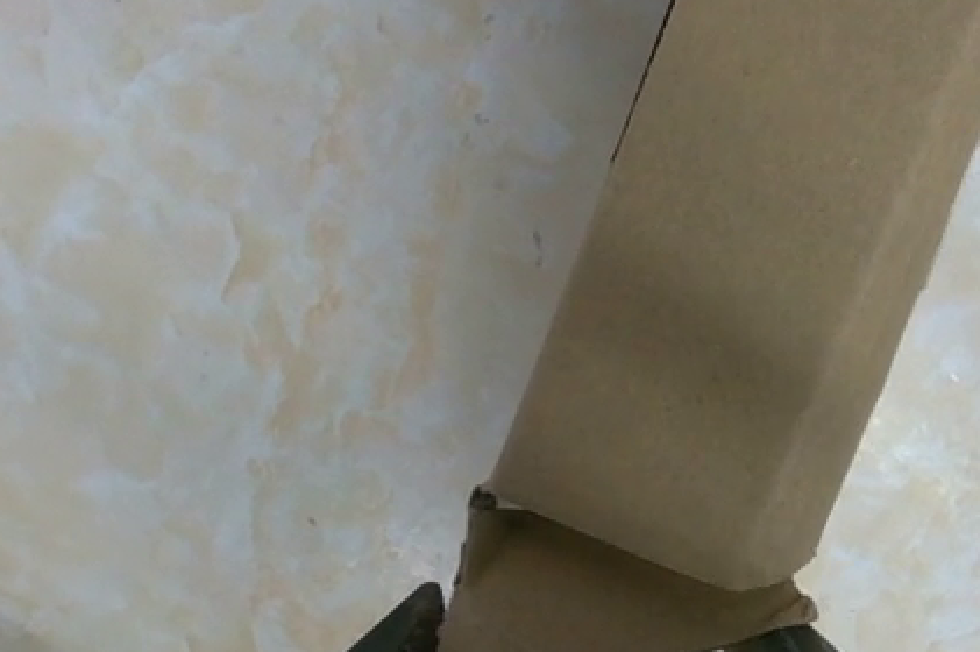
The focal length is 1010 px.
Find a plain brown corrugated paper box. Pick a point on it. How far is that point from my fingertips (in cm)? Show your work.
Where the fingertips would meet: at (591, 604), depth ≈ 14.9 cm
Plain brown corrugated paper box: at (853, 17), depth ≈ 10.4 cm
Forward = object depth − fingertip depth = 10.4 − 14.9 = -4.5 cm
Right of the fingertips ≈ 2.7 cm
Down from the fingertips ≈ -6.7 cm
Distance = √(forward² + right² + down²) = √((-4.5)² + 2.7² + (-6.7)²) = 8.5 cm
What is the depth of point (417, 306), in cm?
32.1
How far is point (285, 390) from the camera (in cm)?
32.9
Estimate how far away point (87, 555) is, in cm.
34.7
